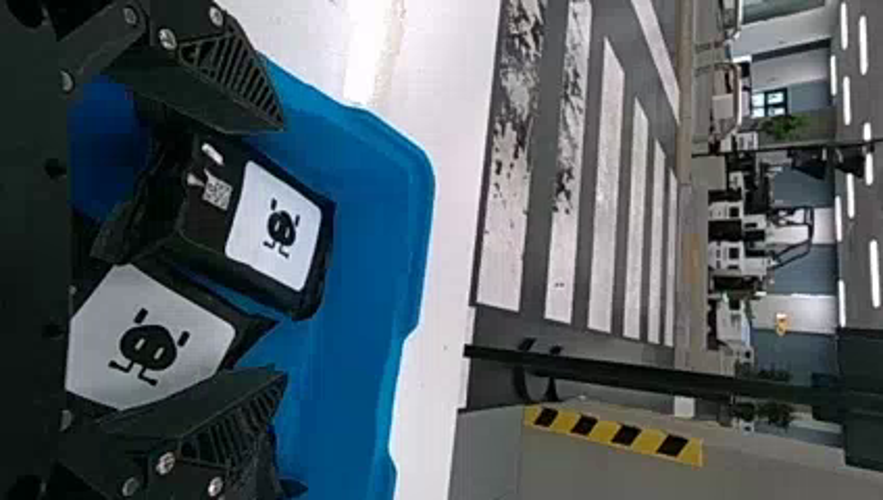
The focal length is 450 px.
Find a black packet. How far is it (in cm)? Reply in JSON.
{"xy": [221, 213], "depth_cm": 22.5}
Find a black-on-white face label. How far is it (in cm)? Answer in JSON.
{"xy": [150, 342], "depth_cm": 20.7}
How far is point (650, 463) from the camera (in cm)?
189.5
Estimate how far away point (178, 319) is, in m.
0.218
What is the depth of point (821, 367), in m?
7.076
